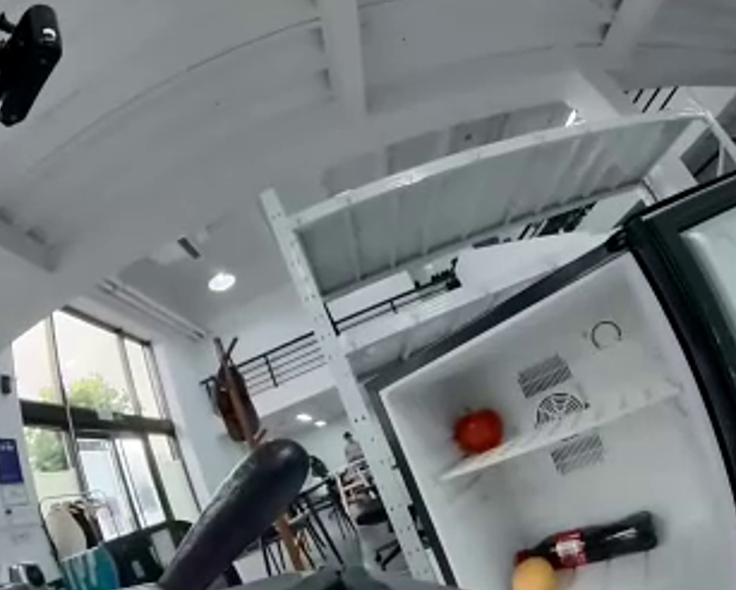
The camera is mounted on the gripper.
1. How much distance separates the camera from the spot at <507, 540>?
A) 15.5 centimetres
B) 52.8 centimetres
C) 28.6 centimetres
B
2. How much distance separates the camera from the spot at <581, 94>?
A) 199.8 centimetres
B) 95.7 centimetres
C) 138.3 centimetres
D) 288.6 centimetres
A
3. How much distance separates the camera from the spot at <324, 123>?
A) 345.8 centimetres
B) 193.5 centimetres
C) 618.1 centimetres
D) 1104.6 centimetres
B
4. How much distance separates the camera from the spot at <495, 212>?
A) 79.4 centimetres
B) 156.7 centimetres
B
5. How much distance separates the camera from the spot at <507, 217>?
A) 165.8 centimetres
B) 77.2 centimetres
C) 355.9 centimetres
A
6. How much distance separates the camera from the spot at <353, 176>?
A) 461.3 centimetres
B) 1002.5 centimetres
A
